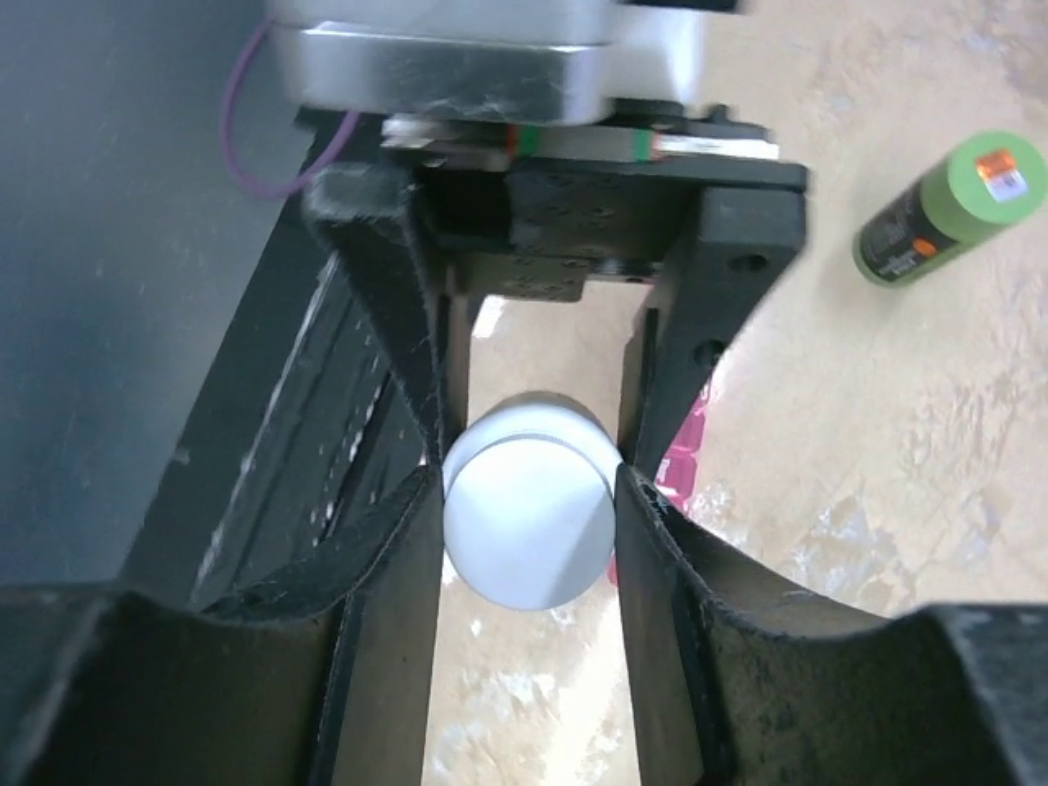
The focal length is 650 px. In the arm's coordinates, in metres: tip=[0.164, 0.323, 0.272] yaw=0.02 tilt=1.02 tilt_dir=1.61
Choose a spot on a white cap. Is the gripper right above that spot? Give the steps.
White cap: at (529, 474)
Where the gripper would land: (530, 480)
Error right in the picture: about 0.000 m
Error up in the picture: about 0.001 m
Picture right, in the arm's axes = (cos(yaw), sin(yaw)) = (cos(0.02), sin(0.02)) = (1.000, 0.020)
Picture up, in the arm's axes = (-sin(yaw), cos(yaw)) = (-0.020, 1.000)
Move = error right * picture right + error up * picture up = 0.000 * (1.000, 0.020) + 0.001 * (-0.020, 1.000) = (0.000, 0.001) m
Goal = tip + move = (0.164, 0.323) + (0.000, 0.001) = (0.164, 0.324) m
Length of the move = sqrt(0.000^2 + 0.001^2) = 0.001 m
Lined up (within 0.02 m)? 0.001 < 0.02, so yes
